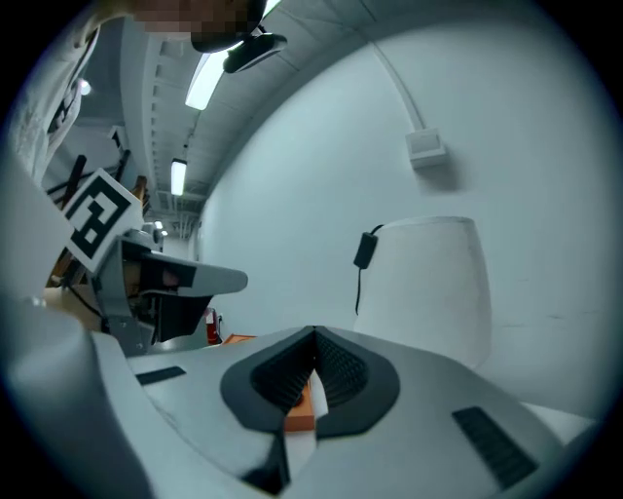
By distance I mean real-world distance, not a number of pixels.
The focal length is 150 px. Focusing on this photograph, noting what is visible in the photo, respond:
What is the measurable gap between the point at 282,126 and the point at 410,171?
2.709ft

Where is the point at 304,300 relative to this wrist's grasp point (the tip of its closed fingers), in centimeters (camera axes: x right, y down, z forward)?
(-3.0, 13.2, 43.4)

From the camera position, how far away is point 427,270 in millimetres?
128

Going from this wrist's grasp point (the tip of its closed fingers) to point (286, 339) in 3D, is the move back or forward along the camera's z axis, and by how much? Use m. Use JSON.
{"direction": "back", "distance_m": 0.019}

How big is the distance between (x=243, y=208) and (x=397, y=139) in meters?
0.999

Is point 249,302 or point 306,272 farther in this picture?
point 249,302

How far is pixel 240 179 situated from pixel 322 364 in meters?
1.370

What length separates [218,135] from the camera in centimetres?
134.3

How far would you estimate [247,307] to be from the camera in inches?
34.72

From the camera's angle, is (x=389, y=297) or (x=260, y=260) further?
(x=260, y=260)

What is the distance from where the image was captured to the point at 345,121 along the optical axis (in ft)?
1.429

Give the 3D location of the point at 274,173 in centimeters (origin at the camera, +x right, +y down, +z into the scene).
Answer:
(-21.0, -42.0, 72.5)

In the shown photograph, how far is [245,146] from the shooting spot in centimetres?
113.8

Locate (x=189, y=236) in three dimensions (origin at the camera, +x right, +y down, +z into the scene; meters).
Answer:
(-3.567, -0.444, 3.461)

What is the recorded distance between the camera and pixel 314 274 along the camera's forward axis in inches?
20.13

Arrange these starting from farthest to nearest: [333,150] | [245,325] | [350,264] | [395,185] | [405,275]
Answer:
[245,325] → [333,150] → [350,264] → [395,185] → [405,275]

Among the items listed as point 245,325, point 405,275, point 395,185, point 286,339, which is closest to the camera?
point 286,339

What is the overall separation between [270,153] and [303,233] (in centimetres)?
62.9

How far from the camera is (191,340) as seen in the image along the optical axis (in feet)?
4.567

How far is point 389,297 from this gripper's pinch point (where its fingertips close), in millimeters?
107

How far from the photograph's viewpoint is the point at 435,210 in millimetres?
270

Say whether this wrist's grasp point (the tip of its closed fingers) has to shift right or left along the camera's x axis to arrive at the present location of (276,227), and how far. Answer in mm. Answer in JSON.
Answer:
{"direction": "left", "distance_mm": 168}

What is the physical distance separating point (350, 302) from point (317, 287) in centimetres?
13.2

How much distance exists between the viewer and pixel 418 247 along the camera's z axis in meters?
0.139

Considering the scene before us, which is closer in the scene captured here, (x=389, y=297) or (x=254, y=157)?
(x=389, y=297)

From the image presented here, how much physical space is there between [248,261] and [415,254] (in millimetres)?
905

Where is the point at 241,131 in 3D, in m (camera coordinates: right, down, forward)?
(-0.857, -1.438, 1.355)
